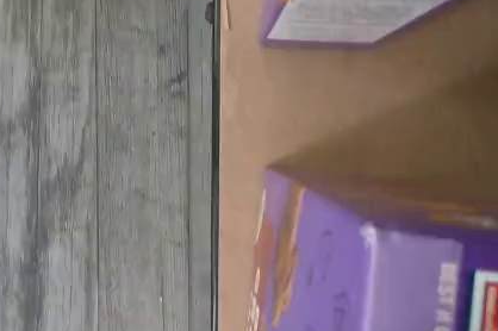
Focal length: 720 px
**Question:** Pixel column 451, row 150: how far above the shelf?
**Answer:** 0.0 cm

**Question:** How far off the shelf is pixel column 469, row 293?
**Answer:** 20.2 cm

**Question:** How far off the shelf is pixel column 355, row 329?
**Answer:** 19.8 cm

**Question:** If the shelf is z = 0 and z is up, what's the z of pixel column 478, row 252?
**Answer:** 20.1 cm

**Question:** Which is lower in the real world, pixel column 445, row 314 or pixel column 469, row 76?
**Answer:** pixel column 469, row 76

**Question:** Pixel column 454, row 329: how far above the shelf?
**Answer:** 20.2 cm

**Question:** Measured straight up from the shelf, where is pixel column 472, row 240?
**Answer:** 20.0 cm

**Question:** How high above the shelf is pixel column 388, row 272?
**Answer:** 20.1 cm

